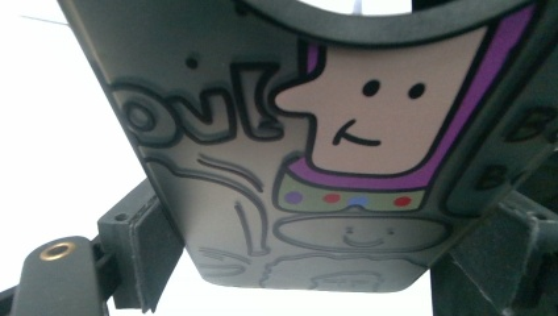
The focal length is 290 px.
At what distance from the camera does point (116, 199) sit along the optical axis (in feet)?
0.569

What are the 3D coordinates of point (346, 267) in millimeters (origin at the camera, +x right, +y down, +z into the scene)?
(21, 33, 85)

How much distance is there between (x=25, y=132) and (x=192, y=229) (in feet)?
0.650

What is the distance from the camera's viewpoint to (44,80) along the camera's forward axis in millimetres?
221

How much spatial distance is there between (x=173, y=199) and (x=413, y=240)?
59mm

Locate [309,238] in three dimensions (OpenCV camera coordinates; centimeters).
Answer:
(0.8, 2.1, 7.3)

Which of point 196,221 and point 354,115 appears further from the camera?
point 196,221

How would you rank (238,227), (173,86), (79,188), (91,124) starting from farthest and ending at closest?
(91,124) > (79,188) > (238,227) > (173,86)

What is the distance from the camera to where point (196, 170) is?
0.055m

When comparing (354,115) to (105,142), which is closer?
(354,115)

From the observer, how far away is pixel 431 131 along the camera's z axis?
45mm

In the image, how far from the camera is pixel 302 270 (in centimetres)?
8.8

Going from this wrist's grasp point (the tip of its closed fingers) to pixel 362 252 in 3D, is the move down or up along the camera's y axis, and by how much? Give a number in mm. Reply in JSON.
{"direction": "down", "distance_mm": 19}

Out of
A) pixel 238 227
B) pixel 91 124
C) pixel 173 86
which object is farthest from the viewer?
pixel 91 124

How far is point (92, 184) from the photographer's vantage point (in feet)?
0.583

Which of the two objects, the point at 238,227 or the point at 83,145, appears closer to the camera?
the point at 238,227

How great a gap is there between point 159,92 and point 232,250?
5.3cm

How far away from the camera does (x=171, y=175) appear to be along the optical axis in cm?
5.7

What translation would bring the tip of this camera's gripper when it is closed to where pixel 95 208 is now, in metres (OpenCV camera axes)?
(-0.120, 0.024, 0.057)

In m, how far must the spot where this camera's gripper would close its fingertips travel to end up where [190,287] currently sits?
0.093

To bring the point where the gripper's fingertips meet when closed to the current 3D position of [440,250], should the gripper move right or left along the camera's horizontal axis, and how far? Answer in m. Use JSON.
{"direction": "right", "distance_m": 0.032}

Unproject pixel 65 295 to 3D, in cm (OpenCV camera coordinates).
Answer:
(-3.6, 2.4, 4.8)

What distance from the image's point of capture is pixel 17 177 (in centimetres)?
17.8

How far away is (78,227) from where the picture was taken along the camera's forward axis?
164mm

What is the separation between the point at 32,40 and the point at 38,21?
27mm

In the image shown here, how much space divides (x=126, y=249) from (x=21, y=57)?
10.51 inches
